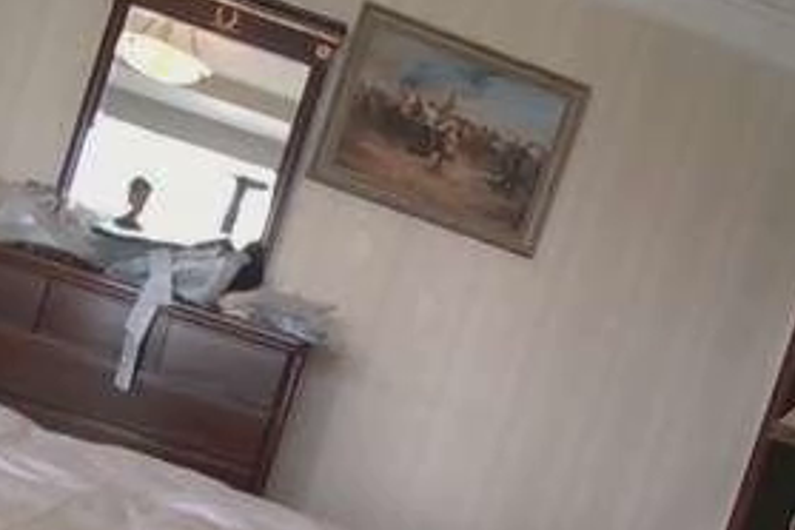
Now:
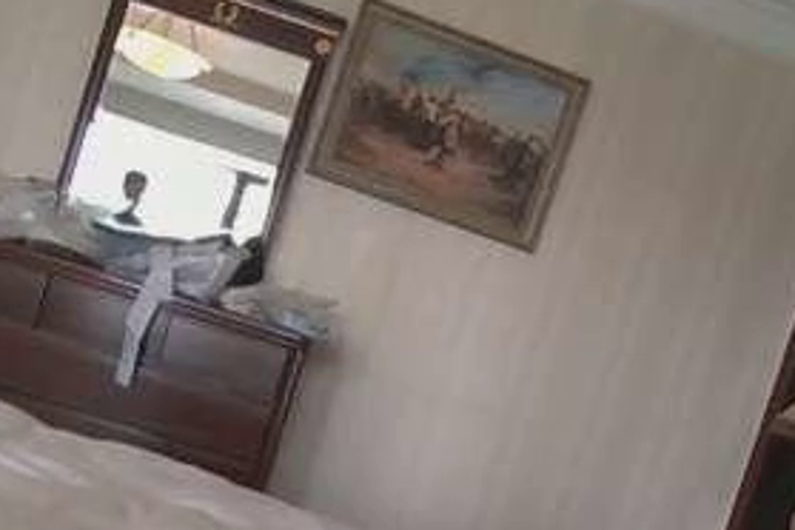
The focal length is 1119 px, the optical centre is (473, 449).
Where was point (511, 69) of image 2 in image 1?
[511, 75]
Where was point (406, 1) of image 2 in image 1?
[406, 7]
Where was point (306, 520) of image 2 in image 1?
[304, 523]
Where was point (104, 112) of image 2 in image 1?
[104, 116]
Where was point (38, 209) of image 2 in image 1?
[38, 213]
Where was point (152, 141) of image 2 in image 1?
[152, 145]
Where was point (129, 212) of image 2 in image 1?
[130, 216]
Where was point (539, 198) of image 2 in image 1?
[539, 203]
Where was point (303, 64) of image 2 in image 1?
[303, 69]
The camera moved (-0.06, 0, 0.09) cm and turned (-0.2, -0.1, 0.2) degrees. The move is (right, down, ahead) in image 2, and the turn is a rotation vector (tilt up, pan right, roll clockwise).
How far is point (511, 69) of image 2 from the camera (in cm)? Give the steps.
In image 1: (511, 75)
Lens distortion: small
With the camera's turn undone = (511, 75) rotated by (0.2, 0.1, -0.2) degrees = (512, 70)
Parallax in x = 512 - 511 = 1 px, too small to triangulate
Depth: about 377.7 cm
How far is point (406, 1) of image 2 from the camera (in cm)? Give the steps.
In image 1: (406, 7)
Lens distortion: small
With the camera's turn undone = (406, 7) rotated by (0.2, 0.1, -0.2) degrees = (406, 3)
Parallax in y = 3 - 1 = 2 px, too small to triangulate
Depth: about 372.8 cm
